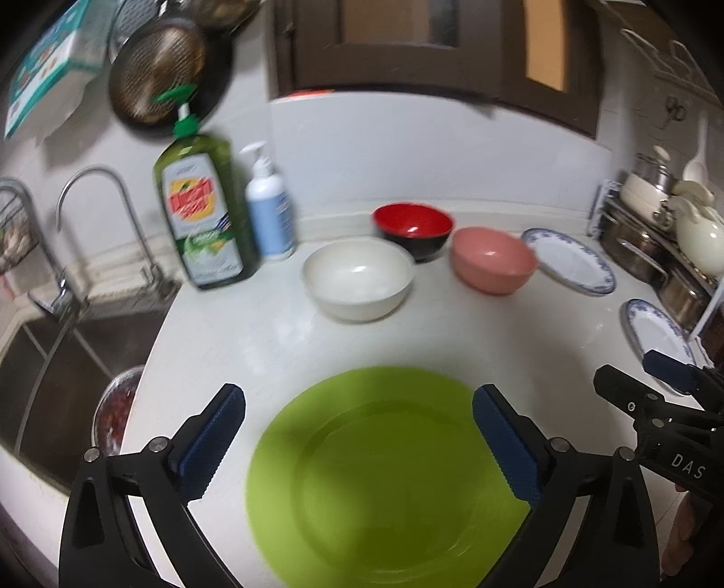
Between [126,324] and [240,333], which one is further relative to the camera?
[126,324]

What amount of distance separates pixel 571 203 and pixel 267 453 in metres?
0.726

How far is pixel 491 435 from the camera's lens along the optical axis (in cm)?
8.5

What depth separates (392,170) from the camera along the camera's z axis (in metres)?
0.409

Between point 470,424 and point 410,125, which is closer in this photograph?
point 470,424

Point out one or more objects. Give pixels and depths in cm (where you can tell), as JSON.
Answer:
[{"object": "blue pump bottle", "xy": [269, 213], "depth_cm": 35.8}, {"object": "lime green plate", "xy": [384, 475], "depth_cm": 18.7}, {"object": "pink bowl", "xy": [493, 258], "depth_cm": 38.3}, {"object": "white counter", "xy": [475, 330], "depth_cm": 30.2}, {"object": "white bowl", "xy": [357, 281], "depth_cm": 36.2}, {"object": "sink", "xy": [59, 362]}]

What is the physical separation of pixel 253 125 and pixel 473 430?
1.523 feet

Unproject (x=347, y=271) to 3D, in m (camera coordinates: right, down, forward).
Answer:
(-0.015, -0.046, 0.360)

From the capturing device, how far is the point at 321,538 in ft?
0.485

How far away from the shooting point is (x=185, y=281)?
0.395m

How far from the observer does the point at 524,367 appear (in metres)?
0.259

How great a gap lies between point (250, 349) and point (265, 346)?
18 mm

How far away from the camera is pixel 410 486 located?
7.03 inches

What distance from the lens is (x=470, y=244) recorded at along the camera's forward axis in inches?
15.12

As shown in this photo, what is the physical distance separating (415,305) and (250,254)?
0.784 ft

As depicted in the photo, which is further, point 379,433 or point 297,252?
point 297,252

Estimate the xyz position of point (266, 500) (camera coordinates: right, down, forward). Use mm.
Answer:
(-68, 141, 160)

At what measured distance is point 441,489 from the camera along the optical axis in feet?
0.570
